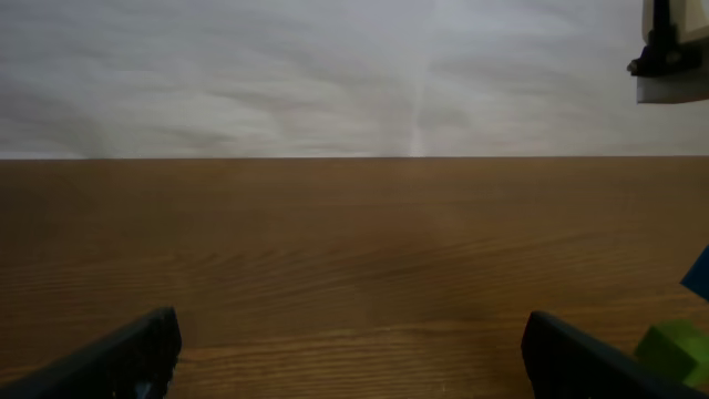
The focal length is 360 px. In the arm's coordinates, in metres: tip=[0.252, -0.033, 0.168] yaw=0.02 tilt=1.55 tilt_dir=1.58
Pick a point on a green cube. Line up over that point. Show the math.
Green cube: pixel (676, 349)
Spot straight below the gripper: below the picture
Error right in the picture ≈ 0.199 m
Error up in the picture ≈ 0.090 m
Picture right, in the arm's axes = (cos(yaw), sin(yaw)) = (cos(0.02), sin(0.02)) = (1.000, 0.020)
Picture up, in the arm's axes = (-sin(yaw), cos(yaw)) = (-0.020, 1.000)
Move = error right × picture right + error up × picture up = 0.199 × (1.000, 0.020) + 0.090 × (-0.020, 1.000) = (0.197, 0.094) m
New position = tip + move = (0.252, -0.033) + (0.197, 0.094) = (0.449, 0.061) m
Distance to move = √(0.197² + 0.094²) = 0.218 m
Already lined up (within 0.02 m)? 0.218 ≥ 0.02, so no
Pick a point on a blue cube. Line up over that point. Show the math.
Blue cube: pixel (699, 273)
Spot straight below the gripper: below the picture
Error right in the picture ≈ 0.172 m
Error up in the picture ≈ 0.081 m
Picture right, in the arm's axes = (cos(yaw), sin(yaw)) = (cos(0.02), sin(0.02)) = (1.000, 0.020)
Picture up, in the arm's axes = (-sin(yaw), cos(yaw)) = (-0.020, 1.000)
Move = error right × picture right + error up × picture up = 0.172 × (1.000, 0.020) + 0.081 × (-0.020, 1.000) = (0.170, 0.084) m
New position = tip + move = (0.252, -0.033) + (0.170, 0.084) = (0.422, 0.051) m
Distance to move = √(0.170² + 0.084²) = 0.190 m
Already lined up (within 0.02 m)? 0.190 ≥ 0.02, so no
